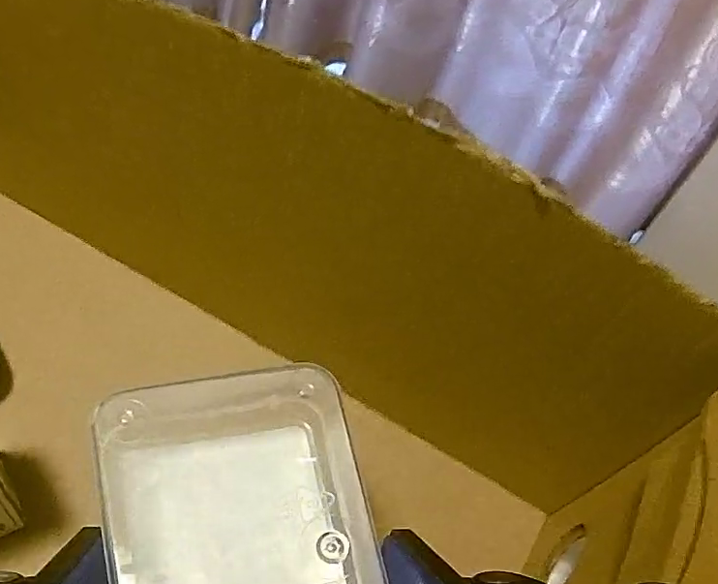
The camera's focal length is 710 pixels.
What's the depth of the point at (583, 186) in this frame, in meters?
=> Looks like 1.303 meters.
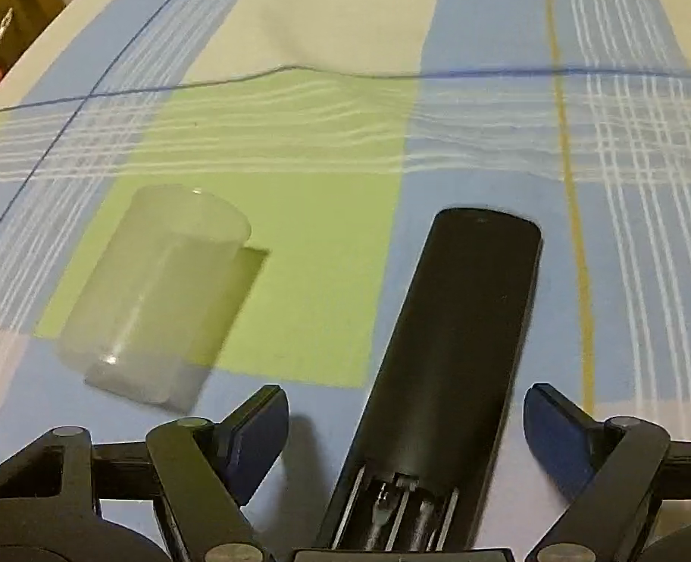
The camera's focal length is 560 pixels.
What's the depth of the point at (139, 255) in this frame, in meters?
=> Looks like 0.200 meters.
